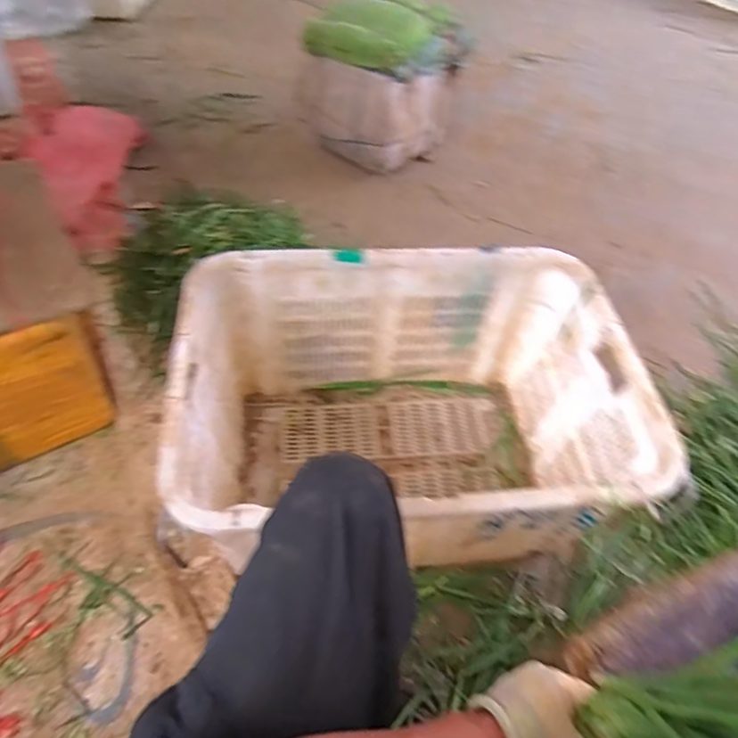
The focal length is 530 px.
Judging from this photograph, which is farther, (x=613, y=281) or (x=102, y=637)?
(x=613, y=281)

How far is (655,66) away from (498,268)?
6.431 feet

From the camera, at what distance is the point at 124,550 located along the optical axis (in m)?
0.899

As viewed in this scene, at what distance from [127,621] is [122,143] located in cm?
120.8

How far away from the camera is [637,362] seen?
784 mm

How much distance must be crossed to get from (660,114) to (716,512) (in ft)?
5.135

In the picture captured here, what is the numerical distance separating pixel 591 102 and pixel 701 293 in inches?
40.13

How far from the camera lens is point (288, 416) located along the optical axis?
3.522 feet

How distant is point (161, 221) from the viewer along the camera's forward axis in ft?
4.398

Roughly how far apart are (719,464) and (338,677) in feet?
3.045

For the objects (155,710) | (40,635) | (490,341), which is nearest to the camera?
(155,710)

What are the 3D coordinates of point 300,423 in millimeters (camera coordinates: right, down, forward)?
(-138, 111, 1066)

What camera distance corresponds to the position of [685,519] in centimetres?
98.2

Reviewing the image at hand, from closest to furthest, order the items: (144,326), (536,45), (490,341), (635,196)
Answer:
(490,341), (144,326), (635,196), (536,45)

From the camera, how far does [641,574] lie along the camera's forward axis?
92.7cm

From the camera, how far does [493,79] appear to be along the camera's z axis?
205.3 centimetres

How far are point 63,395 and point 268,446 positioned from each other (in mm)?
376

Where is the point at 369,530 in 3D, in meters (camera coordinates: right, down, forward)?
(0.000, 0.146, 0.474)

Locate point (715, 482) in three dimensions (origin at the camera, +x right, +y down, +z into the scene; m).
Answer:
(0.668, 0.219, 1.013)

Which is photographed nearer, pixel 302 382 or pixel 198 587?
pixel 198 587

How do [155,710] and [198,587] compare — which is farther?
[198,587]

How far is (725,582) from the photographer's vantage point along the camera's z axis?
2.194 ft

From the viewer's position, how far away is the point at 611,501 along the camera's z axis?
64.4cm
